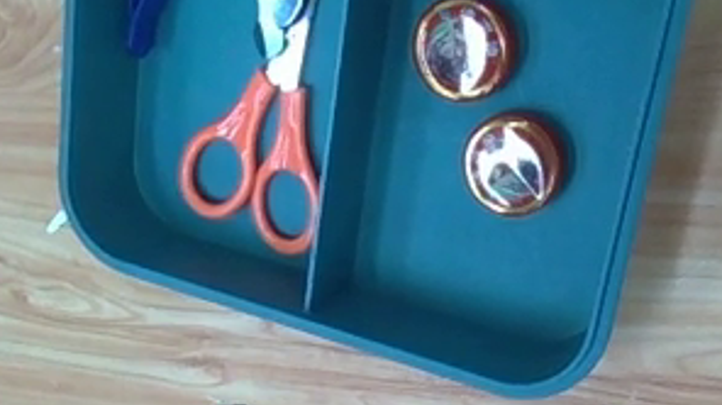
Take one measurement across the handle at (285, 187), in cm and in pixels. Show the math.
Actual size: about 4.4 cm
Opposite edges: (285, 93), (285, 254)
Size in the image = 254 - 93 = 161 px
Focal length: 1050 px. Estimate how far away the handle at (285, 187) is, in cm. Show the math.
Depth = focal length * actual size / size in the image = 1050 * 4.4 / 161 = 28.7 cm
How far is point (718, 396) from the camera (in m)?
0.271
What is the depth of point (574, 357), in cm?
25.5
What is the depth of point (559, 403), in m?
0.287
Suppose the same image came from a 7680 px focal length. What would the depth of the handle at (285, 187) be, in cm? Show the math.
Depth = focal length * actual size / size in the image = 7680 * 4.4 / 161 = 209.9 cm
